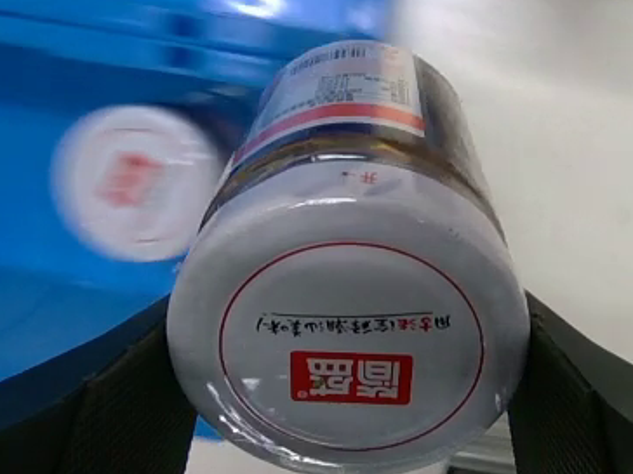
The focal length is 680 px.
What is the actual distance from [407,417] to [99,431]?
2.00 inches

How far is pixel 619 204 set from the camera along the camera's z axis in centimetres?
33.7

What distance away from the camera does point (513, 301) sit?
0.108m

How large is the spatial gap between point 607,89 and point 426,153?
0.248 m

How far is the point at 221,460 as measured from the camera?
1.313 ft

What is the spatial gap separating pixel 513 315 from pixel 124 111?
0.627ft

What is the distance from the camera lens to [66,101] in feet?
1.182

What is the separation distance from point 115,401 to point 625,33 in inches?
12.03

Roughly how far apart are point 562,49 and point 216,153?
0.179 metres

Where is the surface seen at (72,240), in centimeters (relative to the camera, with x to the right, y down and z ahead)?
(-13.0, 0.2, 38.1)

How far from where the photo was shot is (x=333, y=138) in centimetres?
11.8

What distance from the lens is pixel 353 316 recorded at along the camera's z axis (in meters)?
0.110

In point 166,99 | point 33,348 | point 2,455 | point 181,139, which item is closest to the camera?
point 2,455

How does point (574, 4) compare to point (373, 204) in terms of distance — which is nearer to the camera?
point (373, 204)

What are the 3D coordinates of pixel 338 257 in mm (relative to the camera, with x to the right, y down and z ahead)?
(4, 3, 105)

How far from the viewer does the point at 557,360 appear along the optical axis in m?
0.098

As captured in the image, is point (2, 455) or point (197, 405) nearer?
point (2, 455)

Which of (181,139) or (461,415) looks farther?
(181,139)

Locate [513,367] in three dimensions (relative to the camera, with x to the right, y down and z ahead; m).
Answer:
(0.034, 0.022, 0.113)

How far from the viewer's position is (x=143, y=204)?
266 millimetres

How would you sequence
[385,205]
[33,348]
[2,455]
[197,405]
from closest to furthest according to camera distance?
[2,455] < [385,205] < [197,405] < [33,348]

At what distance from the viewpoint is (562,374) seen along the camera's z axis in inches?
3.67

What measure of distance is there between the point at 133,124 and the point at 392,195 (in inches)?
7.04
